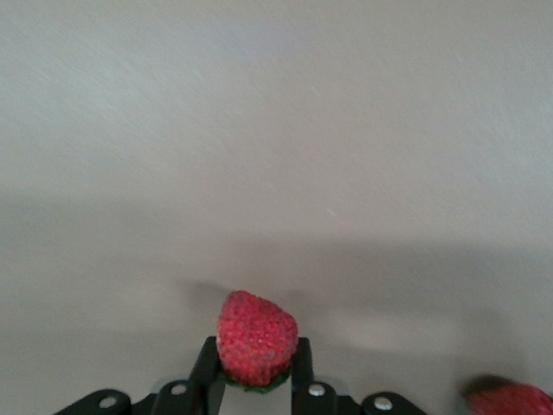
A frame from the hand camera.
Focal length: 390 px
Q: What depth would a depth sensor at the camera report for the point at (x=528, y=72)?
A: around 6.2 inches
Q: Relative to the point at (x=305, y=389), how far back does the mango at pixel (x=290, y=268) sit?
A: not found
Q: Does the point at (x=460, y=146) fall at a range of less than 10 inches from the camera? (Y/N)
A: Y
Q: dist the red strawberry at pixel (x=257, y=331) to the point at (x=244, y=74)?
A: around 4.0 inches
